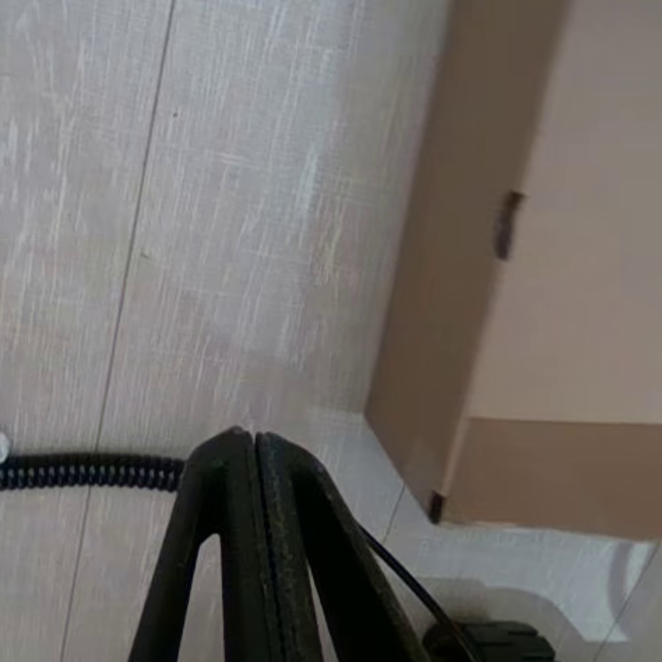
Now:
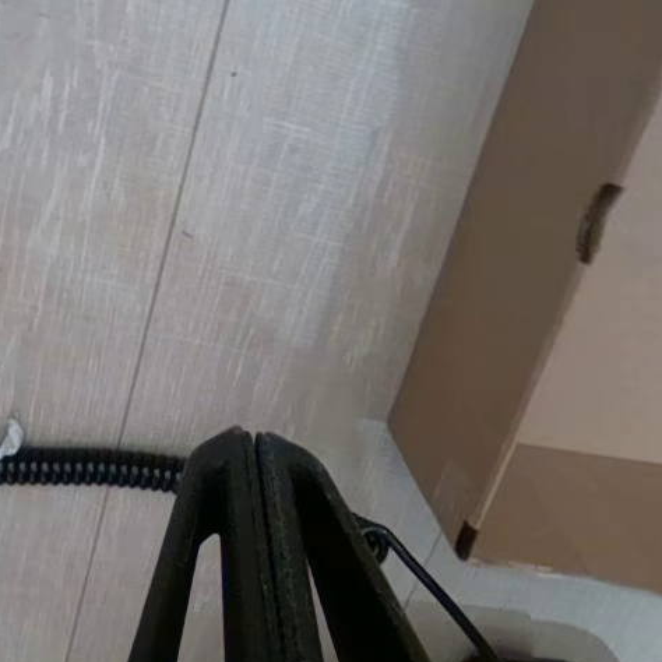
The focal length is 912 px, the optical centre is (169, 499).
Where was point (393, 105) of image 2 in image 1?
[316, 133]
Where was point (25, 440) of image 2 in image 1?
[12, 449]
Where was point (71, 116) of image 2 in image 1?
[36, 159]
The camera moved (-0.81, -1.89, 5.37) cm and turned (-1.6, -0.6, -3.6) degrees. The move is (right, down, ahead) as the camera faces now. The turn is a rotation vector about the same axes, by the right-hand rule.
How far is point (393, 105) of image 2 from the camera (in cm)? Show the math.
In image 1: (316, 133)
Lens distortion: small
With the camera's turn undone = (316, 133) rotated by (1.6, 0.6, 3.6) degrees = (351, 113)
Disparity in x = 351 - 393 = -42 px
Pixels from centre = 351 - 169 = 182 px
Depth = (focal length · move right - pixels from centre · move ahead) / disparity = (912 · (-0.81) - 182 · 5.37) / (-42) = (-738.72 - 977.34) / (-42) = -1716.06 / (-42) = 40.9 cm
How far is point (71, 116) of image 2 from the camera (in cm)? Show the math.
In image 1: (36, 159)
Lens distortion: small
With the camera's turn undone = (36, 159) rotated by (1.6, 0.6, 3.6) degrees = (67, 123)
Disparity in y = 123 - 116 = 7 px, too small to triangulate
Depth by eye ≈ 41.6 cm
